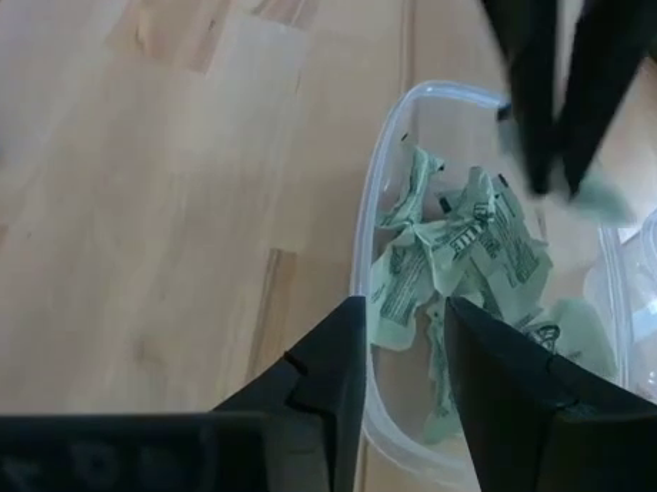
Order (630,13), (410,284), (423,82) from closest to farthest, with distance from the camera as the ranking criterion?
1. (630,13)
2. (410,284)
3. (423,82)

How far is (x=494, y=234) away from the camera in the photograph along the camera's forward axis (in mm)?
181

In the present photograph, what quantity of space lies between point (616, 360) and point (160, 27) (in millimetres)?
237

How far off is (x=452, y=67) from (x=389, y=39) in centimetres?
3.9

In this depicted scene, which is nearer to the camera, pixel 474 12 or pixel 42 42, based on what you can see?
pixel 42 42

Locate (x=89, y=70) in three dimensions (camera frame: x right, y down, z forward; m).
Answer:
(-0.099, -0.073, 0.203)

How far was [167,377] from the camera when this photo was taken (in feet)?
0.519

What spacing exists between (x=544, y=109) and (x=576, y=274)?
13.0cm

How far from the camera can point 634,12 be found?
100mm

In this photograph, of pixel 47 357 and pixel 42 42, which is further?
pixel 42 42

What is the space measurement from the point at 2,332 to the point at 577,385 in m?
0.163

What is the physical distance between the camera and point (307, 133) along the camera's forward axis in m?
0.216

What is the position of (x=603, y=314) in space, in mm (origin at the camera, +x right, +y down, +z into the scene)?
(124, 31, 200)

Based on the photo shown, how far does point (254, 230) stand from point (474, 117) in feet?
0.454

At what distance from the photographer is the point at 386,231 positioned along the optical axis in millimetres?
191

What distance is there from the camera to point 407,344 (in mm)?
175

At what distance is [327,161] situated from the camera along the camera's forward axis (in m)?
0.212

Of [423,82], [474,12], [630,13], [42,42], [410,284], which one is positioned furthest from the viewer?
[474,12]

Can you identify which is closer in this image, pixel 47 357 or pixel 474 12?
pixel 47 357

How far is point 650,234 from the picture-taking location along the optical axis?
16.9 centimetres

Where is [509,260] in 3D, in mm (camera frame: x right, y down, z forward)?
(69, 5, 172)

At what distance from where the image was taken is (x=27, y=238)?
16.8 centimetres
